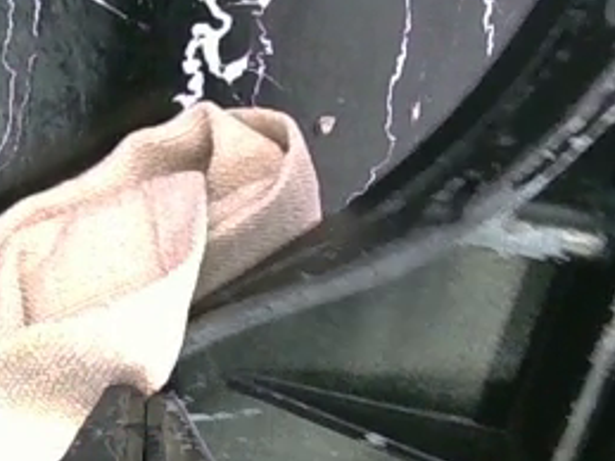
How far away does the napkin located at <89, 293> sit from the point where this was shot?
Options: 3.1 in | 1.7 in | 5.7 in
5.7 in
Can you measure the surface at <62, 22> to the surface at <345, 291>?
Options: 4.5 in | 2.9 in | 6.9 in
2.9 in
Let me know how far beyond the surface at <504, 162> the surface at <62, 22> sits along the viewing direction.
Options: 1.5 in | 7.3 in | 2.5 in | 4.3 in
1.5 in
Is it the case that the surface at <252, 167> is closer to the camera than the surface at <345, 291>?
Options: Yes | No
No
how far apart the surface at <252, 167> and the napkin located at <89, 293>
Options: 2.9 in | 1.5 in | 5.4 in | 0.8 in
1.5 in
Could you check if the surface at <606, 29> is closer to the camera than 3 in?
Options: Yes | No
No
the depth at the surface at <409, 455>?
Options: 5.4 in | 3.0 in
5.4 in
